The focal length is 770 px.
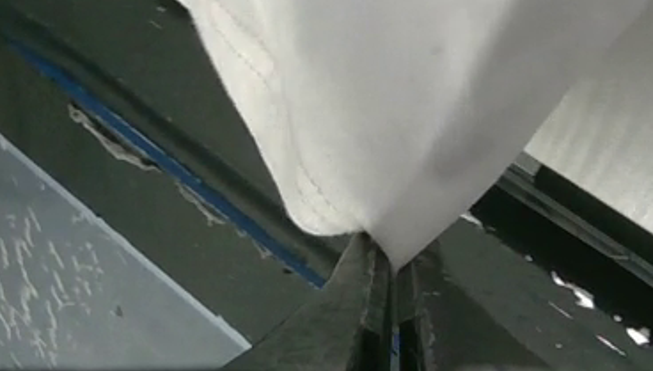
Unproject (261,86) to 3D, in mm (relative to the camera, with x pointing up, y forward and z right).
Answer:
(22, 174, -14)

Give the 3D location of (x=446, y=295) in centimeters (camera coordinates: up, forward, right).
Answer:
(-1.4, 10.1, 1.6)

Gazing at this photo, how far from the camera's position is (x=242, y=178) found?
237 mm

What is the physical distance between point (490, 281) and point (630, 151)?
5.7 centimetres

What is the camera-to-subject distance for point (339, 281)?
0.358 feet

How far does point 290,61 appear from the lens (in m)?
0.157

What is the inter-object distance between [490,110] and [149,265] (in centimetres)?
20.6

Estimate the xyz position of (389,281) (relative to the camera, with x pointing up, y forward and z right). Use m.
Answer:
(-0.014, 0.111, 0.009)

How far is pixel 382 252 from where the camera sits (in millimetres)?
121

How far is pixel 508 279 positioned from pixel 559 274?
1.5 centimetres

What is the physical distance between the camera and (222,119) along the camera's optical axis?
0.227 metres

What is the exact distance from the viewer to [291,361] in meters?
0.080

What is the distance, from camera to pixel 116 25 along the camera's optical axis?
0.236 m

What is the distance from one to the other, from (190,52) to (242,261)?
79mm

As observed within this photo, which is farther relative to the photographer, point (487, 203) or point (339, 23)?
point (487, 203)

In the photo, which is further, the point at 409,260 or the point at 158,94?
the point at 158,94

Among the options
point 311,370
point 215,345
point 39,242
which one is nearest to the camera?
point 311,370

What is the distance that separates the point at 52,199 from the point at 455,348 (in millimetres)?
290

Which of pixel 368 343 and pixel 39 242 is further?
pixel 39 242

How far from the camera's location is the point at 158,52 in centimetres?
22.9

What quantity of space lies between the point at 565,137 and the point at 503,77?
2.6 cm

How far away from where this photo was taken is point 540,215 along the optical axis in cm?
17.2

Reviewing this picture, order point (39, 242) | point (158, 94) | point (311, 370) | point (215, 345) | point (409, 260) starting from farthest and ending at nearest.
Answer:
point (39, 242) > point (215, 345) > point (158, 94) > point (409, 260) > point (311, 370)
